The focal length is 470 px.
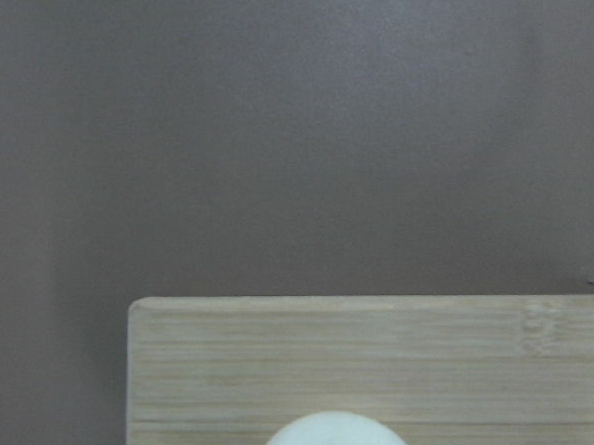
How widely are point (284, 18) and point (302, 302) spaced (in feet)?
0.372

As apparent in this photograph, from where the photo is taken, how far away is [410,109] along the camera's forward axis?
18.6cm

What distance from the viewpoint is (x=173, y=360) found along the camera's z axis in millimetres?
166

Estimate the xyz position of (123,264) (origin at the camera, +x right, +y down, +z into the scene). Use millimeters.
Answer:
(-69, 17, 184)

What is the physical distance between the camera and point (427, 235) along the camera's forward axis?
183 millimetres

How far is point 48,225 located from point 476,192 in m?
0.170

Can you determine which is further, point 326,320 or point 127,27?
point 127,27

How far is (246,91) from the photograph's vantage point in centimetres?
18.7

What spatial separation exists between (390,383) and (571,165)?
11.1 cm

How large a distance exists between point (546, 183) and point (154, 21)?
17.0cm

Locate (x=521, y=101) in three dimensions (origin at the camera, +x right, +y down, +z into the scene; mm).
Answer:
(89, -48, 185)

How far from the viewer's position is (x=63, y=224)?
185 millimetres

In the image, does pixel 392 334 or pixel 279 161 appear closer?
pixel 392 334

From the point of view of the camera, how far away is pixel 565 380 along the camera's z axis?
16.2 centimetres

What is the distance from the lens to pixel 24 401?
181mm

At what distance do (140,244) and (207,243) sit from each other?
0.088 ft

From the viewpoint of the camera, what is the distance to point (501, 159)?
184mm

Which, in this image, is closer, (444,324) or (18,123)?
(444,324)

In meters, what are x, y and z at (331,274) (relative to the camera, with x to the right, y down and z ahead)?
(0.014, 0.020, 0.183)

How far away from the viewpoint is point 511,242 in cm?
18.3

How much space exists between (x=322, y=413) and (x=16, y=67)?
179 mm
